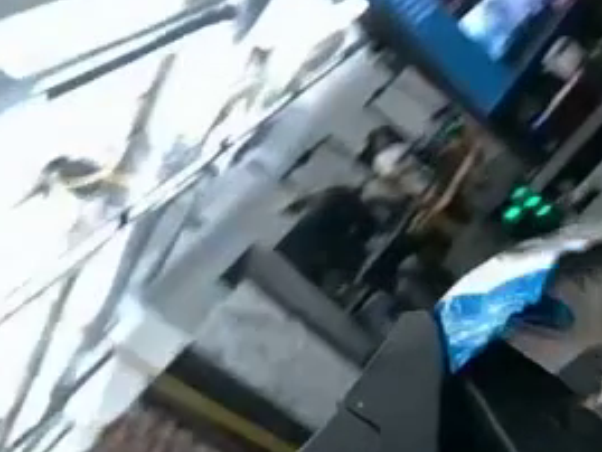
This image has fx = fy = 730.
Operator: Is point (x=468, y=350) more distant from the camera than 0.14 m?
Robot: no
Operator: Say the depth of point (x=439, y=388).
Robot: 0.08 m
Operator: Taking depth into account, what's the distance between point (x=428, y=240) and point (x=68, y=394)?
Robot: 2.80 m
Operator: distance from camera to point (x=332, y=222)?
Robot: 4.86 m
